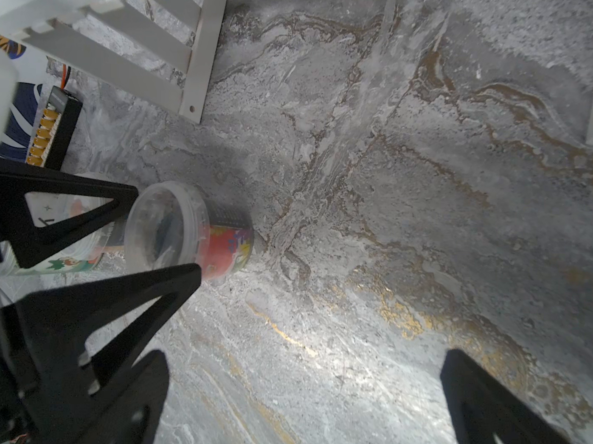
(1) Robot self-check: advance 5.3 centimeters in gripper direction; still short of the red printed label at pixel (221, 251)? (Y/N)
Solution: Y
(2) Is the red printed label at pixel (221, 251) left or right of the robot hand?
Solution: left
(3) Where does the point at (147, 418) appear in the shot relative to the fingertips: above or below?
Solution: below
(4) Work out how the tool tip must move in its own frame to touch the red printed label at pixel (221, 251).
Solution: 6.2 centimeters left, 2.8 centimeters down and 10.1 centimeters forward
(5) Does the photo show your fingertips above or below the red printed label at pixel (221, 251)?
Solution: below
